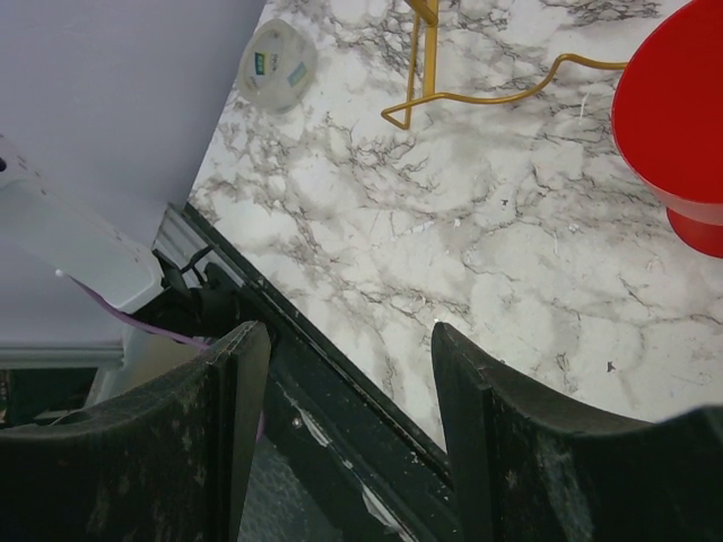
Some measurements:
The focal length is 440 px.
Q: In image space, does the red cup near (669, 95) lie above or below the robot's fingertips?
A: The red cup near (669, 95) appears above the robot's fingertips in the frame.
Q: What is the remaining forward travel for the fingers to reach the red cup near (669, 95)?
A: In the pointing direction, the distance still to close between the jaws and the red cup near (669, 95) is 9.3 centimeters.
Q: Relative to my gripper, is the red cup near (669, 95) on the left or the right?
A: To center on the red cup near (669, 95), the arm must translate right.
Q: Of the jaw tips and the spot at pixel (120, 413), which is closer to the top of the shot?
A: The jaw tips are nearer the top of the shot than the spot at pixel (120, 413).
